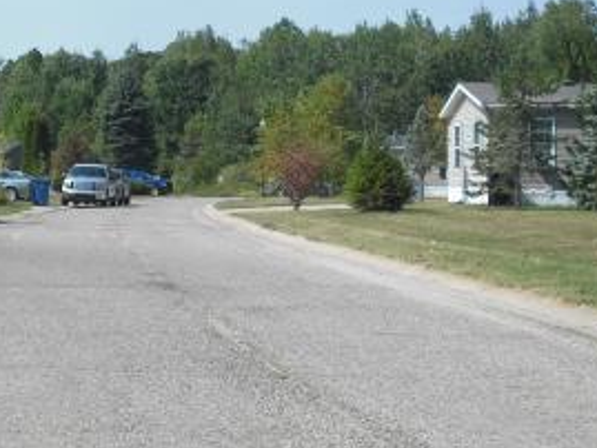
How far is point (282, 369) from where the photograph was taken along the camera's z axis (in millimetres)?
9977

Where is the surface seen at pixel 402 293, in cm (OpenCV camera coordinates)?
(139, 93, 1646)

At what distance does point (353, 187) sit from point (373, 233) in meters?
13.2

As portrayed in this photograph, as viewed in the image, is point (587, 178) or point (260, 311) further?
point (587, 178)

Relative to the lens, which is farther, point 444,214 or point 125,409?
point 444,214

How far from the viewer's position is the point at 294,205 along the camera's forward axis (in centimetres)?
4702

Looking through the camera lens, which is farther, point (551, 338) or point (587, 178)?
point (587, 178)

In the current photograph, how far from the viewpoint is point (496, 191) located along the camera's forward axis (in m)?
49.1

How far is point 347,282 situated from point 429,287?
1229mm

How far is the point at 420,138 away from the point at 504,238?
31738mm

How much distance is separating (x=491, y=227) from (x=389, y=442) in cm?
2416

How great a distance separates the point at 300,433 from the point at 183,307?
6617mm

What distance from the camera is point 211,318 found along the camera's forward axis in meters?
13.2

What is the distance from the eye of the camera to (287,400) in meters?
8.68

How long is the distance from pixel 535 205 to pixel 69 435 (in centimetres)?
4261

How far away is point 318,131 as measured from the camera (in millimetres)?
49018

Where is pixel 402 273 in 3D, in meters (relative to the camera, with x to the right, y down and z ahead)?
(1.65, 0.78, 19.57)

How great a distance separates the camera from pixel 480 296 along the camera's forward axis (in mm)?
16186

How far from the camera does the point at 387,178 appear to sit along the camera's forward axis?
4005cm

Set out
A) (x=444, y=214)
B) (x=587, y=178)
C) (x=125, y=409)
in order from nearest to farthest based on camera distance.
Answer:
1. (x=125, y=409)
2. (x=587, y=178)
3. (x=444, y=214)

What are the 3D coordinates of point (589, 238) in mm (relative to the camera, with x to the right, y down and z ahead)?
(6387, 296, 27231)

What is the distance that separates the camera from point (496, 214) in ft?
132

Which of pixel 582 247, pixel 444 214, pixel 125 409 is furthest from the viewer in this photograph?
pixel 444 214
